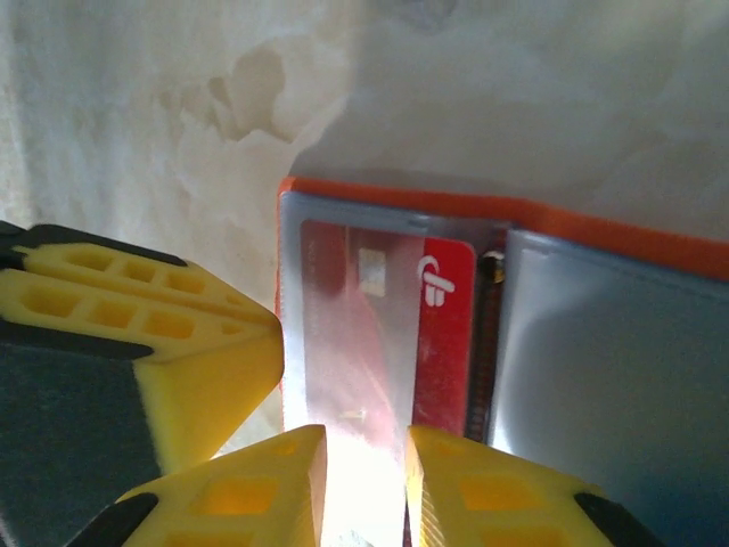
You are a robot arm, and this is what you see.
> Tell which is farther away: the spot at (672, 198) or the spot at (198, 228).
The spot at (198, 228) is the more distant one.
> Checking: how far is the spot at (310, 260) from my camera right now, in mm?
That's 126 mm.
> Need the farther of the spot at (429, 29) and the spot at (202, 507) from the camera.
The spot at (429, 29).
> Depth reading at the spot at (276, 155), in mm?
Somewhere near 139 mm.
